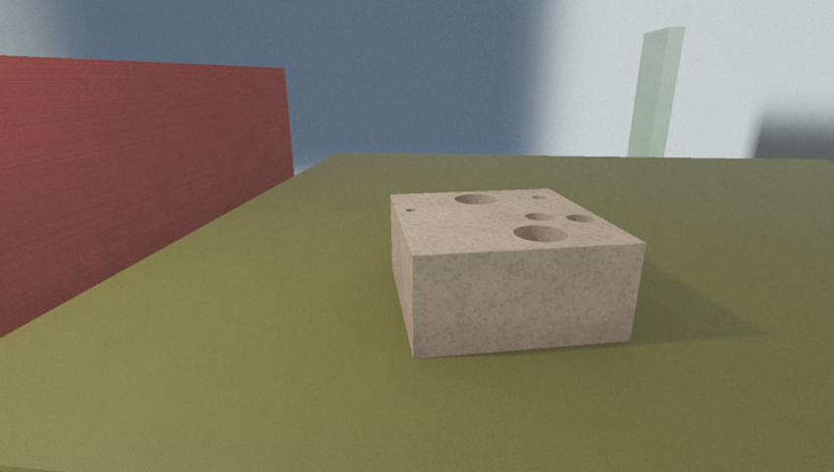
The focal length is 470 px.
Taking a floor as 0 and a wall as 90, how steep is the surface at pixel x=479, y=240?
0°

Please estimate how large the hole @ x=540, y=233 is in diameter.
1.6 in

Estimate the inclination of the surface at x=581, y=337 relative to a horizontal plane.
90°

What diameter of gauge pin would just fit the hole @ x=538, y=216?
0.9 in

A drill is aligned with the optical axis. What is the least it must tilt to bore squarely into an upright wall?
19°

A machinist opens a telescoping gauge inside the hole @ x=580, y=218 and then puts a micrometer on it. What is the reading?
0.9 in

